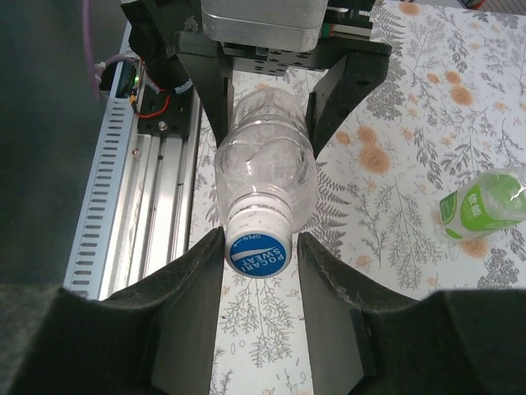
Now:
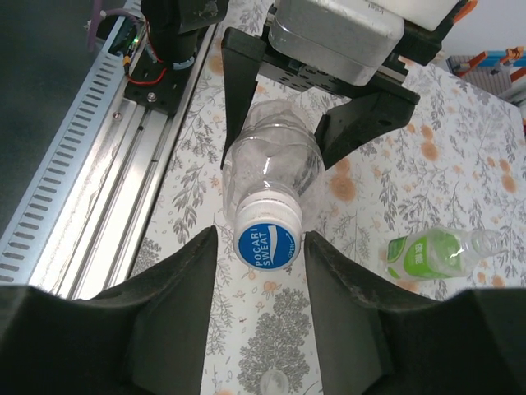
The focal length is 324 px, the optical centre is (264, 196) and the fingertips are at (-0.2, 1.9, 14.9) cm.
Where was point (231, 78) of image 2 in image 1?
[198, 81]
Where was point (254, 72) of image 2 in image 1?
[219, 69]
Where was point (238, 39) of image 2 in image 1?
[189, 41]
